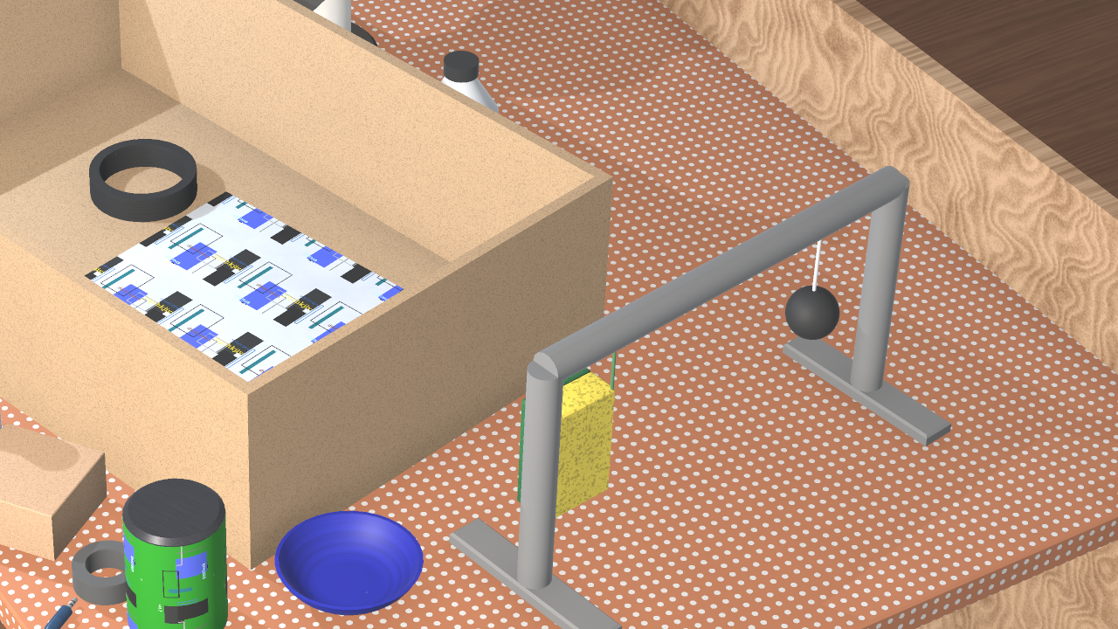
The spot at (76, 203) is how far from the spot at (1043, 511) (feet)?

2.9 ft.

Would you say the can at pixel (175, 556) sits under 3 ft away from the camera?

No.

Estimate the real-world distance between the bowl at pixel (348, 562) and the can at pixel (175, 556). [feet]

0.6 ft.

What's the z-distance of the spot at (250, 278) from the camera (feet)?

8.8 ft.

